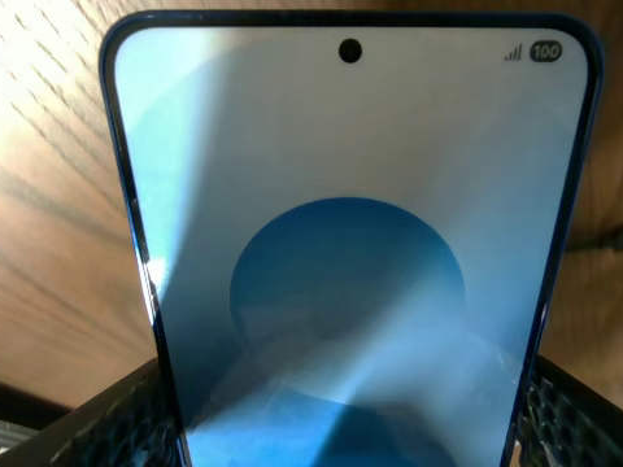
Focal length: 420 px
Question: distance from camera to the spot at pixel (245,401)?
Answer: 8.9cm

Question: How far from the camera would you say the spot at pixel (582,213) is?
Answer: 17.2cm

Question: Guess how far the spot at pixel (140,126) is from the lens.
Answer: 6.7cm

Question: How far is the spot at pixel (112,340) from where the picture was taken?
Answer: 25.7cm

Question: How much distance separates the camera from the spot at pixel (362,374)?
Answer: 8.4cm

